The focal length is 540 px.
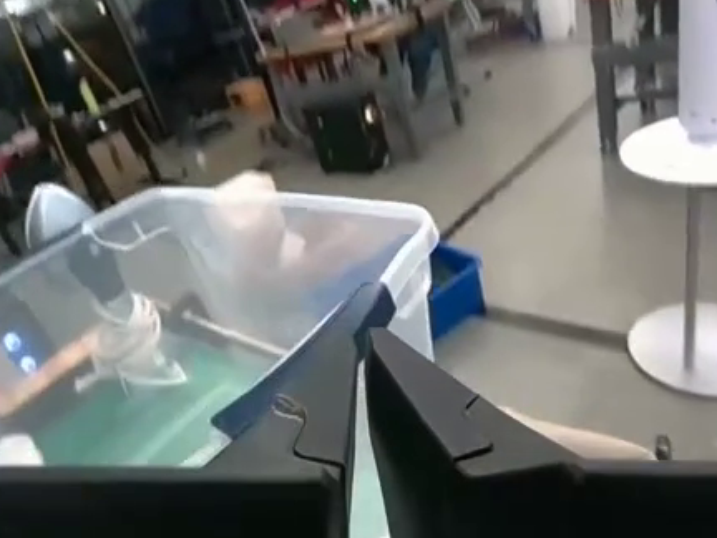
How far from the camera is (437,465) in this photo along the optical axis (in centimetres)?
6.7

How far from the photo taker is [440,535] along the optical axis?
0.07 meters

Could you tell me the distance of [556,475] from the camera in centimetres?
4.2

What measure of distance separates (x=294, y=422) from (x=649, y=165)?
1.39 metres

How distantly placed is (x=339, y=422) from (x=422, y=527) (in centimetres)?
1.9

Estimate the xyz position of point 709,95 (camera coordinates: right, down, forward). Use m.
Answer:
(0.777, -0.385, 1.244)

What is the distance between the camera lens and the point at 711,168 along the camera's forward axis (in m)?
1.19

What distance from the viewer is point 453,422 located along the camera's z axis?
7.0 centimetres

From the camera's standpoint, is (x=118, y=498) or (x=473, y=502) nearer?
(x=118, y=498)

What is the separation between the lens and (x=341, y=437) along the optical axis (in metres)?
0.06

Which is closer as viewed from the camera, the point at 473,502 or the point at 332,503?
the point at 332,503

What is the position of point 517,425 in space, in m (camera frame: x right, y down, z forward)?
(0.020, 0.019, 0.068)

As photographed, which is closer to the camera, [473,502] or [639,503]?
[639,503]

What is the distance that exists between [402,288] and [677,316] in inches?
69.03

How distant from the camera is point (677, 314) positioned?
5.825ft

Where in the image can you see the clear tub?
(206, 284)

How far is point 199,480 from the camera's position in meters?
0.03
